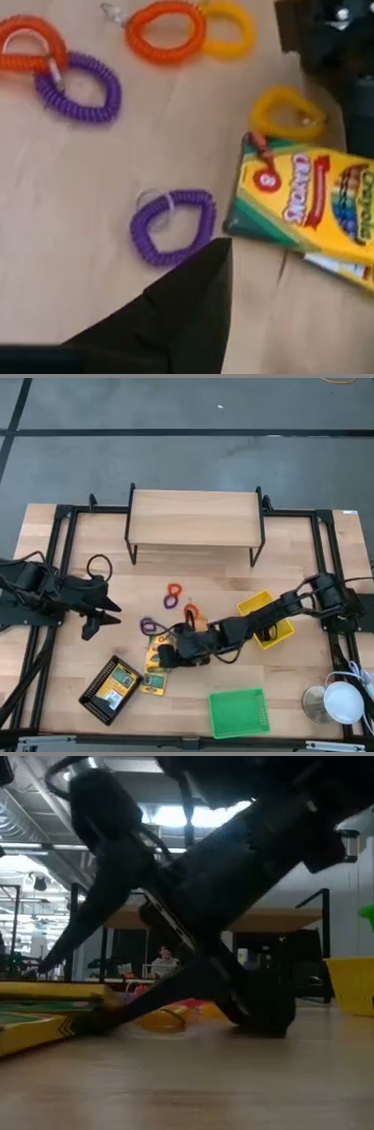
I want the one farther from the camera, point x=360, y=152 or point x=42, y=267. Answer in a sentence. Between point x=360, y=152 and point x=42, y=267, the one lying at greater depth is point x=360, y=152.
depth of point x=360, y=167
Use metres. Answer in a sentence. From the viewpoint of this photo, point x=360, y=167 is 0.288 m away.
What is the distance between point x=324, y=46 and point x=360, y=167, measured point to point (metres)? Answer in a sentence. The distance separating point x=324, y=46 and point x=360, y=167 is roughly 0.092 m.
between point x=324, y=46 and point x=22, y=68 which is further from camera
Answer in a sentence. Comparing how far point x=324, y=46 and point x=22, y=68 are from the camera, the farther is point x=22, y=68.
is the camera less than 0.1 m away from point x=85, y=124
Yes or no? no
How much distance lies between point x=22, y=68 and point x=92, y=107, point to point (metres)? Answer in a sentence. The direct distance between point x=22, y=68 and point x=92, y=107 works out to 0.044 m.
